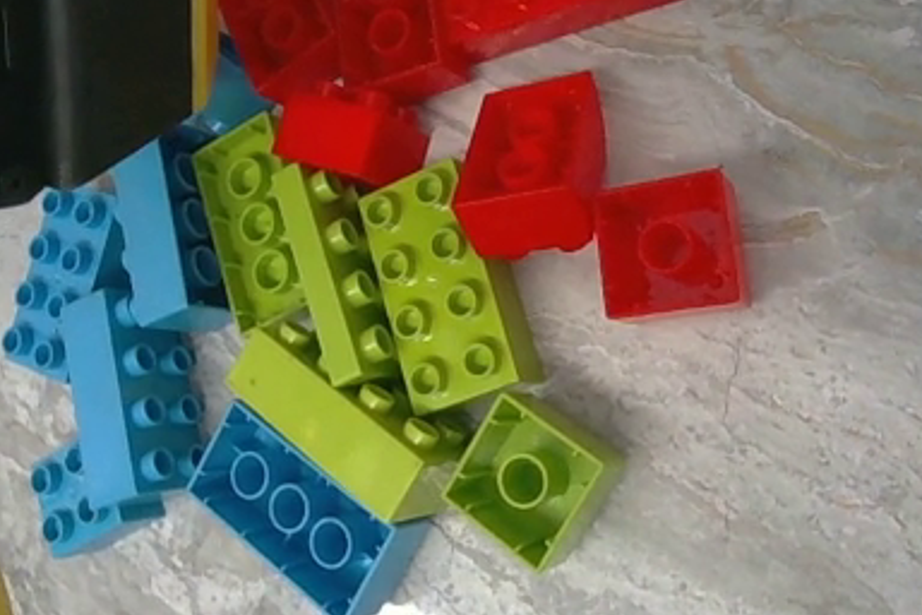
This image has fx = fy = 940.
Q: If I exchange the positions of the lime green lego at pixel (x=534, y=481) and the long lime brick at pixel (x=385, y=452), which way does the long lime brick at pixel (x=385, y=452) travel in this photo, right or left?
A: right
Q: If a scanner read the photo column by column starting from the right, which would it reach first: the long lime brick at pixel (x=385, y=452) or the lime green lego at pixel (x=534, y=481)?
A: the lime green lego
